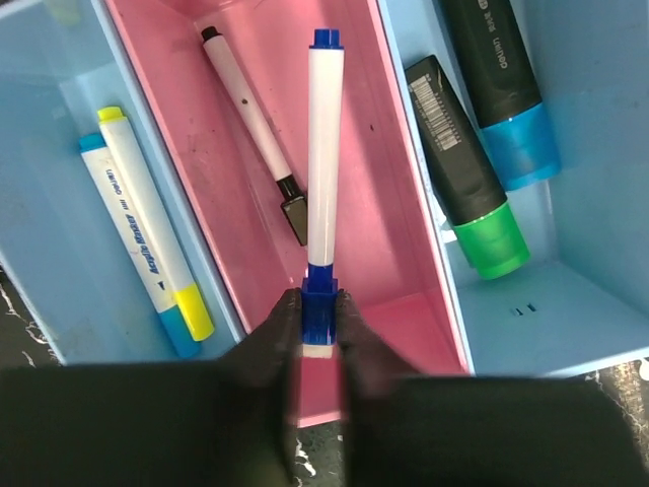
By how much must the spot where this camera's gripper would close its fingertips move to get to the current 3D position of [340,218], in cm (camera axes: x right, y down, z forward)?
(0.9, -3.4, 5.1)

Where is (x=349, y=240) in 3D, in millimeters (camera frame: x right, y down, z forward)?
(12, -3, 204)

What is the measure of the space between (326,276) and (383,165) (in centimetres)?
8.0

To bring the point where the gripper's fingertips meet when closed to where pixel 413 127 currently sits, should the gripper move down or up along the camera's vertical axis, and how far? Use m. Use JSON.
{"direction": "up", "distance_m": 0.055}

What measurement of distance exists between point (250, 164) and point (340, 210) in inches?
1.94

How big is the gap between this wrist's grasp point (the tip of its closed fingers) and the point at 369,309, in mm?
70

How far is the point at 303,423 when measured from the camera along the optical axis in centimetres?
15.1

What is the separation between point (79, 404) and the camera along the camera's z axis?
32mm

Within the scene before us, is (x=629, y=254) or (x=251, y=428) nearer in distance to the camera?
(x=251, y=428)

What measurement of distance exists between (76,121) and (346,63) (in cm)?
13.1

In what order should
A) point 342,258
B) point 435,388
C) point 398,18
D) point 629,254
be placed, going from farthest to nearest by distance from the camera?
point 342,258 > point 398,18 > point 629,254 > point 435,388

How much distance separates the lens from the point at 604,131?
0.470 feet

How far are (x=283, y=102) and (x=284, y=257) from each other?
77 mm

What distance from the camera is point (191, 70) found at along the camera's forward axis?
6.22 inches

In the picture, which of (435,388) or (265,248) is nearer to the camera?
(435,388)

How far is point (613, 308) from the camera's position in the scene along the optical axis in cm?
15.8

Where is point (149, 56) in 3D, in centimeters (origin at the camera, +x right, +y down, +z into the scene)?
(-5.6, -6.1, 12.5)

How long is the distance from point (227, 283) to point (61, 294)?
75 mm

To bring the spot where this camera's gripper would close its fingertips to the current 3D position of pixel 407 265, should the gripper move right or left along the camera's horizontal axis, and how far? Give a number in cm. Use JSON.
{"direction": "right", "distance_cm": 4.4}

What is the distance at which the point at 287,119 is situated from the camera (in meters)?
0.19

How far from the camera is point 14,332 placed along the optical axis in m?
0.23

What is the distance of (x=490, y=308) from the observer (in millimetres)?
188

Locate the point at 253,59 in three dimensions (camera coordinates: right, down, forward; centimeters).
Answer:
(-3.3, -8.5, 17.8)

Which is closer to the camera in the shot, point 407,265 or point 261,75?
point 261,75

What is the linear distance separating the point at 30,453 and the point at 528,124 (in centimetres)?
18.9

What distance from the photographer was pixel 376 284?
211 mm

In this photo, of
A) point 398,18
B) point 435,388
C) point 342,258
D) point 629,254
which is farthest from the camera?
point 342,258
